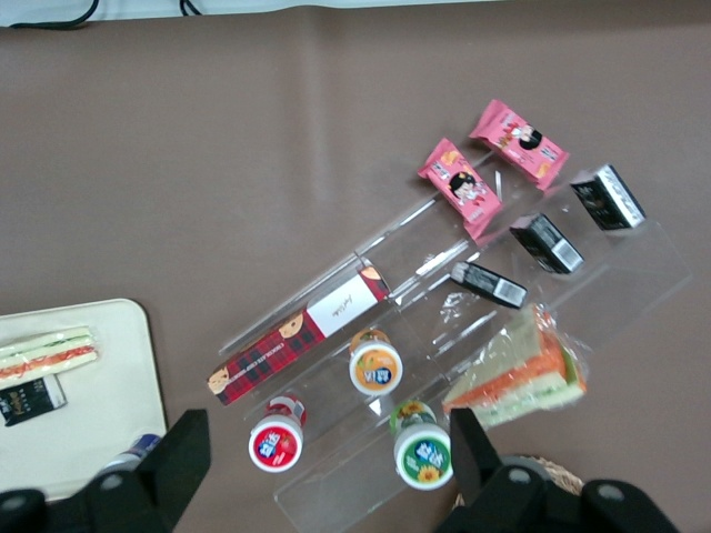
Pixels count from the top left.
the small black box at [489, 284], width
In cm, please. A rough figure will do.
3
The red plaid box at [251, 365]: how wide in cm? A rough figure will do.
4
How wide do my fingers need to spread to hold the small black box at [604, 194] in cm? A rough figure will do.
5
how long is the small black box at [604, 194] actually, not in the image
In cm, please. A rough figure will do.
8
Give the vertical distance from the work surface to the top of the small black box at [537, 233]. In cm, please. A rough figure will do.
14
